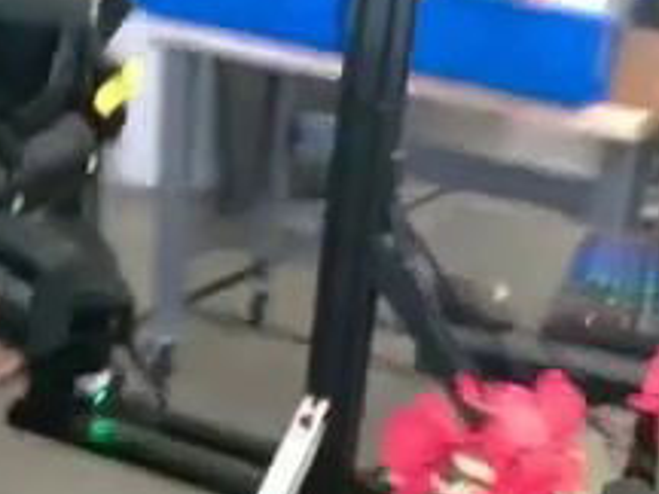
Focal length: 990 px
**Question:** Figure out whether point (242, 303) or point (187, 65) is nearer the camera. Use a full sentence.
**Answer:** In the comparison between point (187, 65) and point (242, 303), the closer to the camera is point (187, 65).

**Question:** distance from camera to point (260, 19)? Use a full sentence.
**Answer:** Point (260, 19) sits 2.43 m from the camera.

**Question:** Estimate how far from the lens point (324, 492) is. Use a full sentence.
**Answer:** In this image, the depth of point (324, 492) is roughly 0.76 m.

